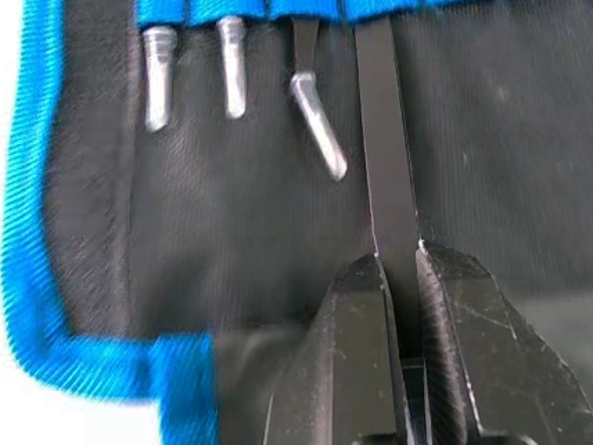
I want to know how far the spot at pixel (241, 423) is from the camera. Report lengths in millimetres. Number only.
98
I want the one farther from the camera, the spot at pixel (439, 318) or the spot at pixel (61, 438).
spot at pixel (61, 438)
i need the depth for the black tweezers at (383, 129)
Report lengths in millimetres. Number only.
112
What depth would a depth sensor at the camera report for the spot at pixel (204, 176) in millimetres? Number only.
112
Given 45 mm, is the spot at pixel (39, 440) nearer the camera than that?
No.
Give me the depth of the spot at pixel (276, 424). Report lengths in millimetres. Number only.
62
